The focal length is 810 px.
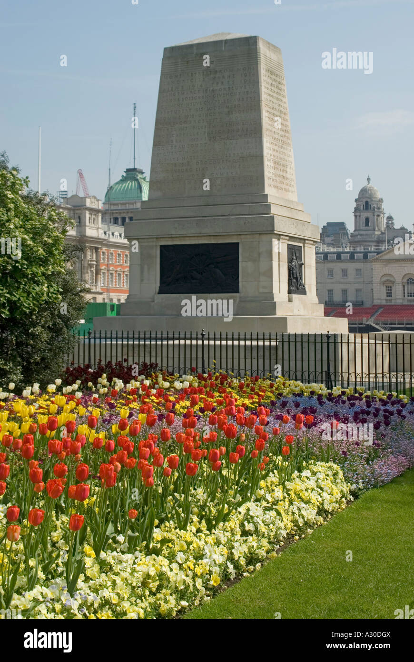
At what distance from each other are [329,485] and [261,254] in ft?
38.7

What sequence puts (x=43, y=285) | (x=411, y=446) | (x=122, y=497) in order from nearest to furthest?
(x=122, y=497), (x=411, y=446), (x=43, y=285)

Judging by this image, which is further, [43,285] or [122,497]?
[43,285]

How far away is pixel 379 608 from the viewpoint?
5723 mm

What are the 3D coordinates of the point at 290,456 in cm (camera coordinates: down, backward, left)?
(139, -903, -93)

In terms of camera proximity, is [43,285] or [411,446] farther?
[43,285]

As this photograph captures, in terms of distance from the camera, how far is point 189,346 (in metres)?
18.8

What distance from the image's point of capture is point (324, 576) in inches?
254

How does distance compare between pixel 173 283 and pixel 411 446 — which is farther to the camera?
pixel 173 283

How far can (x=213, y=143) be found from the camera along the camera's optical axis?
817 inches

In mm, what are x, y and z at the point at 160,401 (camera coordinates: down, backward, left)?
(1011, -11656, 668)

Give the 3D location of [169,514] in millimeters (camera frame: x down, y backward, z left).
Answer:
(1533, -6762, 316)

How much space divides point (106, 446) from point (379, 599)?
2457mm

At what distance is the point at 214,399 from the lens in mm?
12188

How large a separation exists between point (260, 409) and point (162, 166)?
13.9 metres

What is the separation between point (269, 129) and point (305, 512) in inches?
573

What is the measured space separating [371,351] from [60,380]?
1079 centimetres

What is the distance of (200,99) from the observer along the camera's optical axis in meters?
20.9

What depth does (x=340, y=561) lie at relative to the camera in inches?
269

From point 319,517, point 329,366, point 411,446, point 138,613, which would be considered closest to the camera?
point 138,613

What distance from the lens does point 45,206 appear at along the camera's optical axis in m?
20.8

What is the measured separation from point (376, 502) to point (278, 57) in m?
15.5

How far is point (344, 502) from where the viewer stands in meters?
8.72
